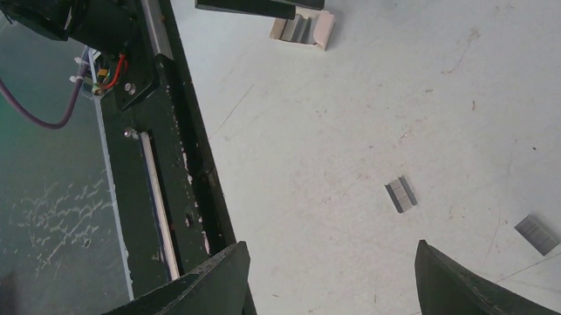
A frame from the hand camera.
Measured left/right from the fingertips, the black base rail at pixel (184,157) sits sixteen centimetres to the left.
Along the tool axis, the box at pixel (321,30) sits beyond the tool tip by twenty-five centimetres.
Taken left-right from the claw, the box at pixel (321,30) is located one centimetre to the left.
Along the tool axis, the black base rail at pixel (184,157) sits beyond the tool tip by twenty-two centimetres.
